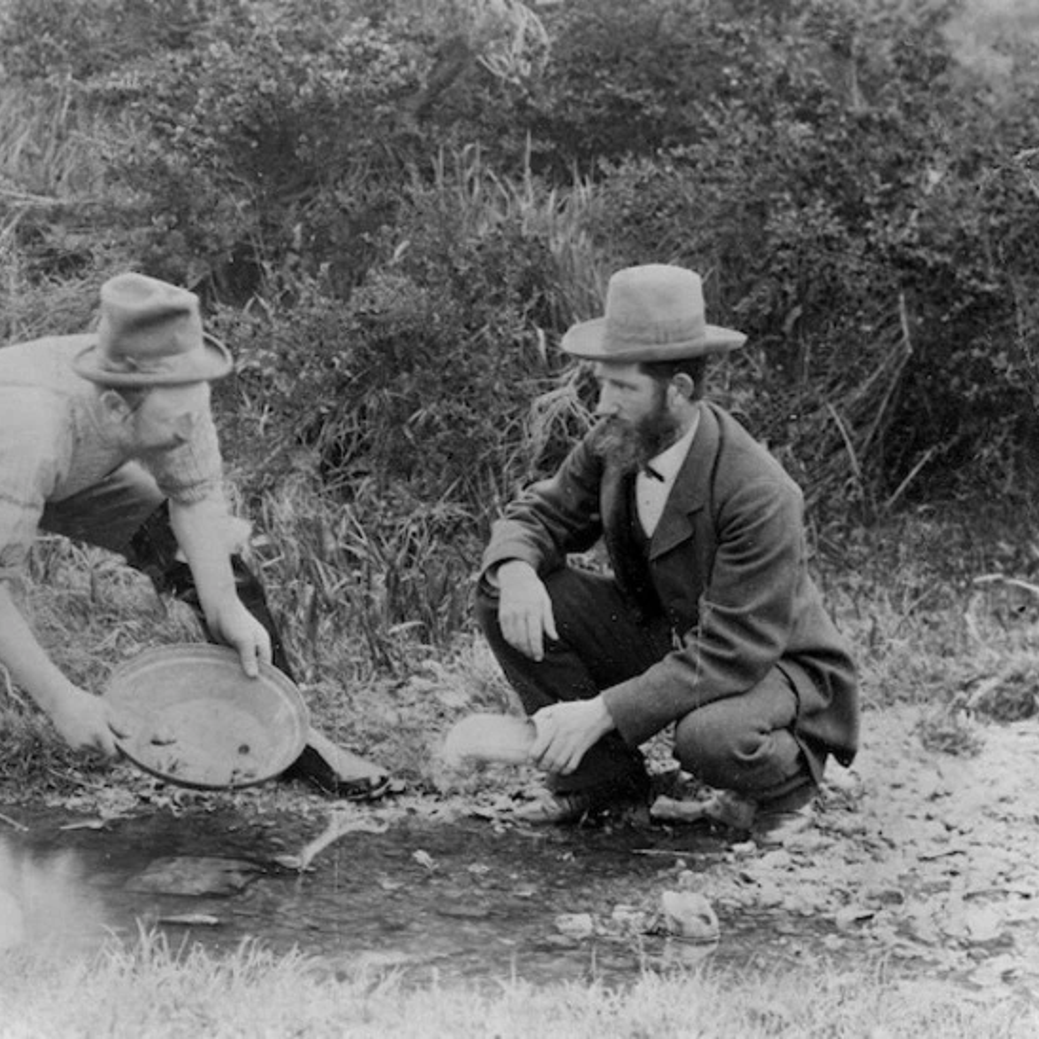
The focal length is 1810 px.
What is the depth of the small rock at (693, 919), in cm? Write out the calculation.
Edges: (661, 916), (717, 916)
True size ~ 12.9 cm
Size in the image = 717 - 661 = 56 px
Depth = focal length * true size / size in the image = 1810 * 12.9 / 56 = 416.9 cm
